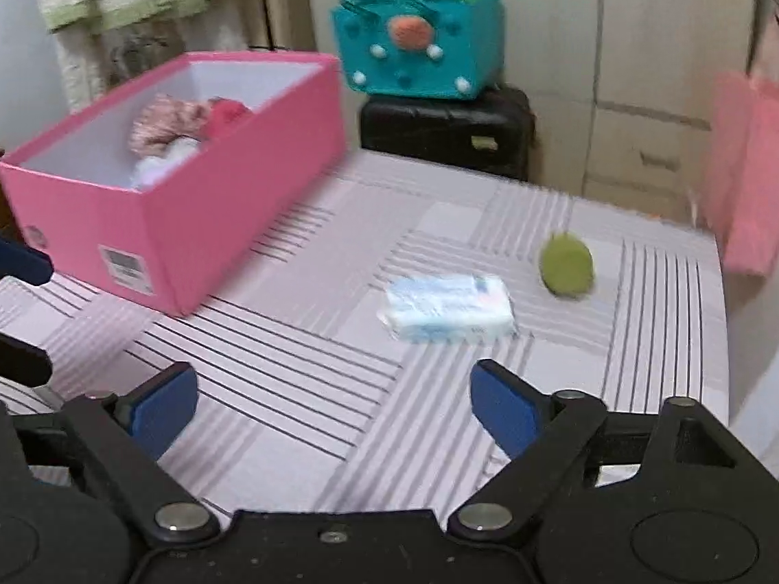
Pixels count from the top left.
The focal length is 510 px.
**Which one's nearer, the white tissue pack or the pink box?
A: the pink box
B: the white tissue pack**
B

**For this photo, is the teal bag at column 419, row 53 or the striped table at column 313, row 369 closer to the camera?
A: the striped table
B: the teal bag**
A

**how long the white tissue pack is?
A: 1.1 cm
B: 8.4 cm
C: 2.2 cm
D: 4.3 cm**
B

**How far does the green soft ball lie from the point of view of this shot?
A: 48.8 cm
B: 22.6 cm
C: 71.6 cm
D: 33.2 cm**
D

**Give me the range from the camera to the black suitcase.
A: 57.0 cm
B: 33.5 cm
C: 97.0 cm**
C

